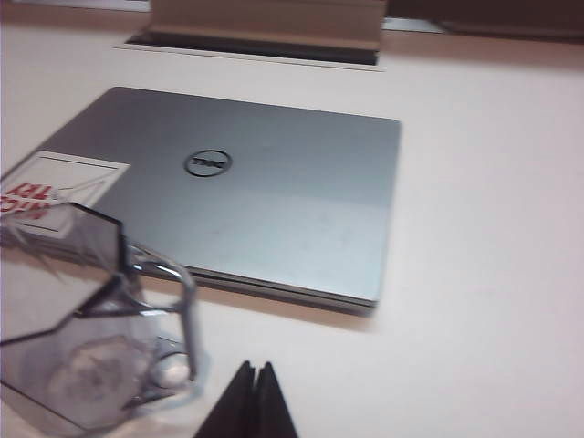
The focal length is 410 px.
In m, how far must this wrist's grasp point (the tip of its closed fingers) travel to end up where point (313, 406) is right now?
0.15

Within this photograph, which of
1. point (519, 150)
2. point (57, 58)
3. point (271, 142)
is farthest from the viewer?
point (57, 58)

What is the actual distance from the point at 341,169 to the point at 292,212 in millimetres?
68

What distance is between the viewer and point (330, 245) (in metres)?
0.29

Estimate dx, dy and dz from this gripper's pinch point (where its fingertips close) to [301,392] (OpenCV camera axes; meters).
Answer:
(0.011, 0.062, 0.141)

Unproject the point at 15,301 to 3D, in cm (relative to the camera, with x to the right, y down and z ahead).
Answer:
(-19.0, 5.6, 28.0)

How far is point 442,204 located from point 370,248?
10.3 centimetres

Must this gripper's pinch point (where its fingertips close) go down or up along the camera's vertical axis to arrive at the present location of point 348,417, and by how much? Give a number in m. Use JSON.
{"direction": "down", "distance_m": 0.072}

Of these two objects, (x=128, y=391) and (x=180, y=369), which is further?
(x=180, y=369)

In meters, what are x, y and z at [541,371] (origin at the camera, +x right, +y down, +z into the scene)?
(0.145, 0.091, 0.247)

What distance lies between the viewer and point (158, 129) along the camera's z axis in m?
0.40

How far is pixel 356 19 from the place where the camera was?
2.000ft

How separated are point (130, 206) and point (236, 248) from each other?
9.7cm

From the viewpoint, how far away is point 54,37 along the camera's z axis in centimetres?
63.5

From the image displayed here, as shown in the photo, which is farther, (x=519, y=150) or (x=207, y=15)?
(x=207, y=15)

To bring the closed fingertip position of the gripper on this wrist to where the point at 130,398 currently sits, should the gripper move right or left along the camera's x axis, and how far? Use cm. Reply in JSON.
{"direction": "left", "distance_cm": 8.0}

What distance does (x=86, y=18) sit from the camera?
69.9cm

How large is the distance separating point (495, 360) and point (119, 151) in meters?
0.34

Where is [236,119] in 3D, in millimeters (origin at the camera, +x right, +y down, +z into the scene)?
(-61, -99, 417)

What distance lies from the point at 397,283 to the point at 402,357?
0.06m

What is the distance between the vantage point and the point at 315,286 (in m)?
0.27

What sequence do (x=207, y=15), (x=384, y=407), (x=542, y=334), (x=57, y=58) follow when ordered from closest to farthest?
1. (x=384, y=407)
2. (x=542, y=334)
3. (x=57, y=58)
4. (x=207, y=15)

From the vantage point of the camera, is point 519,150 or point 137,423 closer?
point 137,423

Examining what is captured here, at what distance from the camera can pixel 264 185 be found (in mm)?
341

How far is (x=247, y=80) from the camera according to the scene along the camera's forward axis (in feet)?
1.74

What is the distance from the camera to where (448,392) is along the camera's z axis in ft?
0.78

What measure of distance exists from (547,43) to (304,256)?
0.58 m
